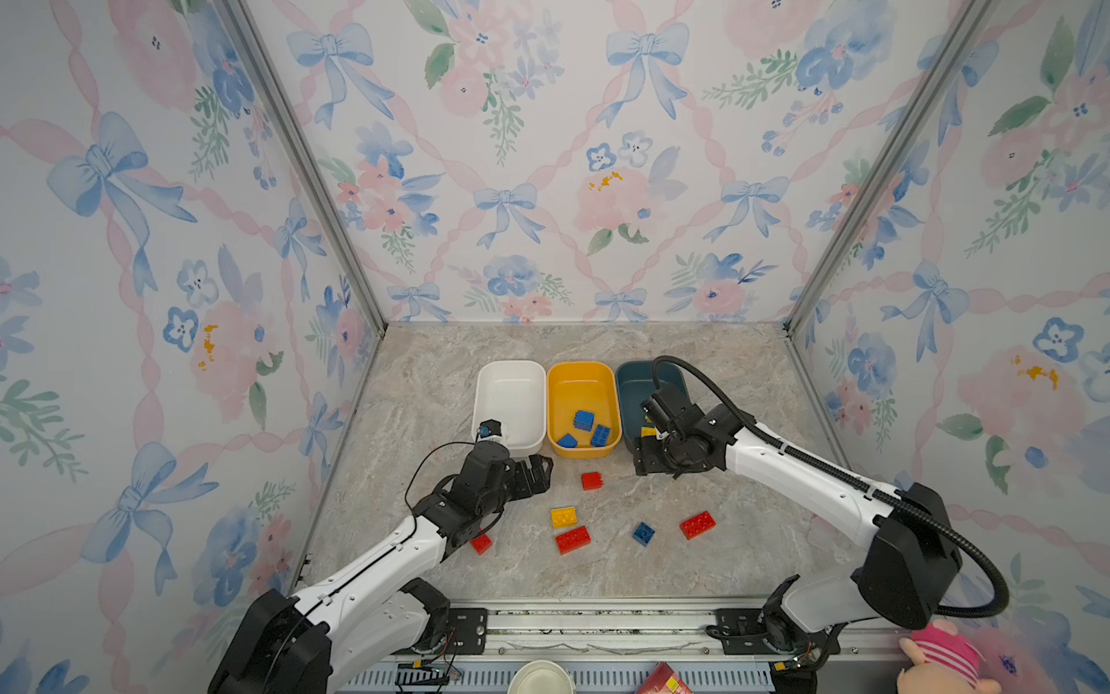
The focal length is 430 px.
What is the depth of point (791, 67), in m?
0.787
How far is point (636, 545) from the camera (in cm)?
84.8
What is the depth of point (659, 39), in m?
0.757
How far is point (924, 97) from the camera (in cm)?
78.8
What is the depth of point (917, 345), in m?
0.834
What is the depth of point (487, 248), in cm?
108.4
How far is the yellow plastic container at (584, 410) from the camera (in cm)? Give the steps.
Actual size ≈ 24.1 cm
Opposite edges: (584, 361), (584, 458)
Size in the image = 458 - 361 = 97 px
Distance = focal length × actual size / size in the image = 430 × 24.1 / 97 = 106.8 cm
